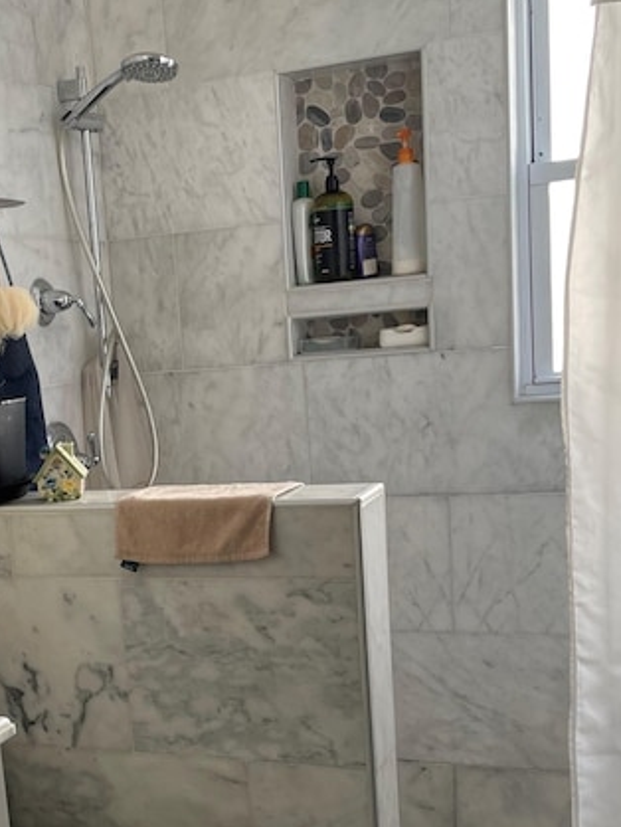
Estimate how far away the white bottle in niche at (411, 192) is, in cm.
283.2
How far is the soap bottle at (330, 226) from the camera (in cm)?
292.6
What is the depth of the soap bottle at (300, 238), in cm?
295.7
